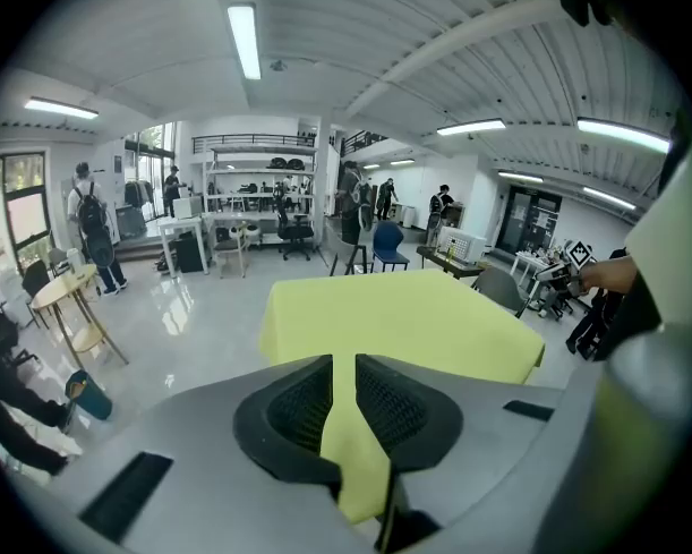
the point at <205, 220> camera distance - 2.27 m
distance the tablecloth at <399, 314> to the point at <205, 220> - 3.17 m
the tablecloth at <399, 314> camera range - 0.56 m
the point at <492, 274> vs the point at <224, 288> farther - the point at <224, 288>
the point at <492, 185> or the point at <347, 299> farther away - the point at <492, 185>
sensor-to-point at <458, 146> distance - 3.95 m
distance camera to the point at <350, 175> - 2.90 m
distance from the point at <492, 185> to the point at <492, 274> - 5.82 m
